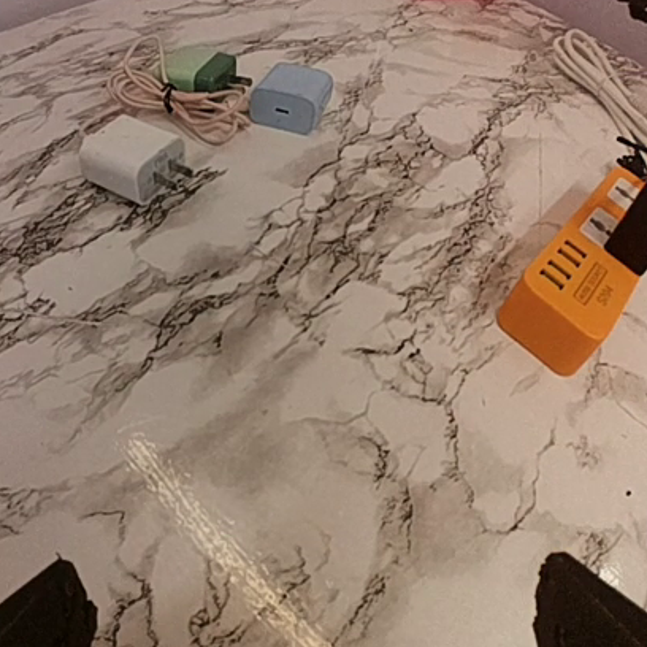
How far do you have to raise or lower the gripper, in its own frame, to point straight at the blue charger at <290, 99>?
A: up: 3.1 in B: down: 3.1 in
Answer:
A
How far are the gripper fingertips from the orange power strip at <566, 305>?
A: 11.0 in B: 7.0 in
Answer:
B
The adapter at <132, 159>: lateral and vertical shift needed to align the TCP?
A: left: 3.5 in, up: 2.1 in B: left: 3.5 in, down: 2.1 in C: right: 3.5 in, up: 2.1 in D: right: 3.5 in, down: 2.1 in
Answer:
A
How far away along the pointing direction is the adapter at <132, 159> from the gripper fingertips?
A: 4.4 in B: 7.9 in
Answer:
B
Relative to where the hand is now, is the blue charger at <290, 99> left or right?
A: left B: right
Answer:
A
